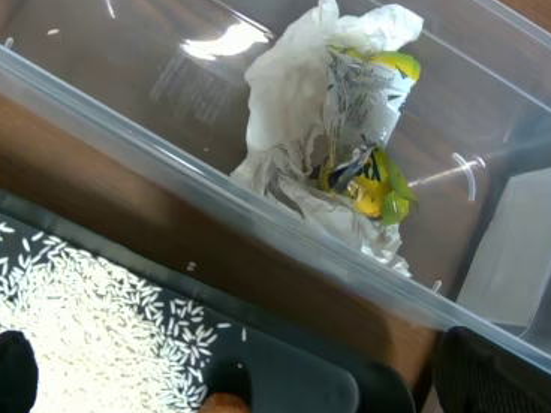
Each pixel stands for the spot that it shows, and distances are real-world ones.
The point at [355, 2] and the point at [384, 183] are 91 millimeters apart.
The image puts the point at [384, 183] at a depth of 241 millimeters.
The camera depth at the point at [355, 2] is 241 millimeters.
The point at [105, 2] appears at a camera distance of 268 millimeters.
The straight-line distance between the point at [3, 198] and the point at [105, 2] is 127 millimeters.
